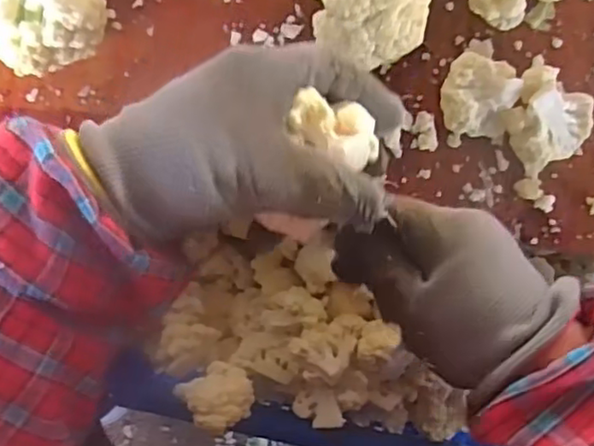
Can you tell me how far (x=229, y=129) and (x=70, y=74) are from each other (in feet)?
0.674

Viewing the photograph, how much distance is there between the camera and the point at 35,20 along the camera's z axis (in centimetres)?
38.2

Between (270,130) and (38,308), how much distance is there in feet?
0.370

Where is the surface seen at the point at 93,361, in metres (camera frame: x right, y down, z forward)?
(-0.088, 0.061, 0.284)

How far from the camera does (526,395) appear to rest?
25.3cm

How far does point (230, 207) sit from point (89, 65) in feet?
0.690

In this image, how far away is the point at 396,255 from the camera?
28.7 centimetres

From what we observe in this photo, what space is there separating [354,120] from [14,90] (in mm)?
243

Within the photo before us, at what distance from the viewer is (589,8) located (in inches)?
16.74

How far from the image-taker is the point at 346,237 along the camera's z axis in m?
0.303

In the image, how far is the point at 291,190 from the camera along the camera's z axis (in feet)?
0.838

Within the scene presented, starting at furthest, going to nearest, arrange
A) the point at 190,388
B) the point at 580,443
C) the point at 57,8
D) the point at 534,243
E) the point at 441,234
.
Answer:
the point at 190,388, the point at 534,243, the point at 57,8, the point at 441,234, the point at 580,443

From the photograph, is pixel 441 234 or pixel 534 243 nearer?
pixel 441 234

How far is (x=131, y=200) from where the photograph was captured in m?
0.257

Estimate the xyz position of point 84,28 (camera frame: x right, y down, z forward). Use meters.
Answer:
(-0.118, -0.107, 0.385)

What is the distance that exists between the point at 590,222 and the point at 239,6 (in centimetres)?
26.2

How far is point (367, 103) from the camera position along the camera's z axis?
12.11 inches

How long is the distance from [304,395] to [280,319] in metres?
0.064

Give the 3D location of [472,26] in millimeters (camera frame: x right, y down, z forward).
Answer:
(113, -124, 423)

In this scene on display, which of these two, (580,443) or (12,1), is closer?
(580,443)

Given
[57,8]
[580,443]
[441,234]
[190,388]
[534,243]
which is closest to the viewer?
[580,443]

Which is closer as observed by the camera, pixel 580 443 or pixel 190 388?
pixel 580 443

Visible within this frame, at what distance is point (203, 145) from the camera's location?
0.837ft
